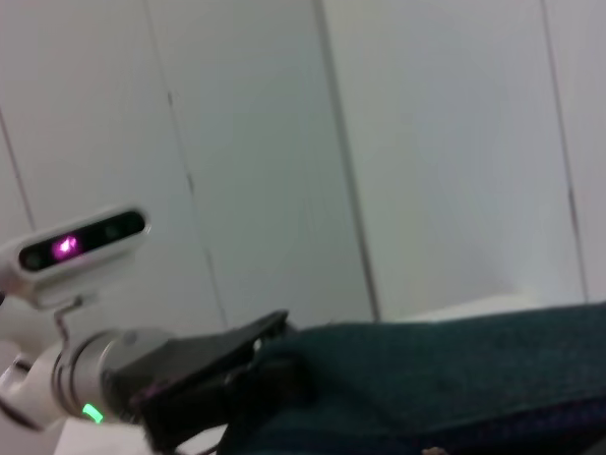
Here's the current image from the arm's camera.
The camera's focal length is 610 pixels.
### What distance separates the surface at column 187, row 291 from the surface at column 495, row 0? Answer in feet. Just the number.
2.7

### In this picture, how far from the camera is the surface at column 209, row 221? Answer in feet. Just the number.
4.0

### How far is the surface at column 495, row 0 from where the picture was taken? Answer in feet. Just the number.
2.1

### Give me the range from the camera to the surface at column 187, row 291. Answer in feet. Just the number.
4.1

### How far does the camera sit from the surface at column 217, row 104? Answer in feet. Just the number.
4.0

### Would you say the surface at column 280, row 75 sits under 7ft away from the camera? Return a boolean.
true

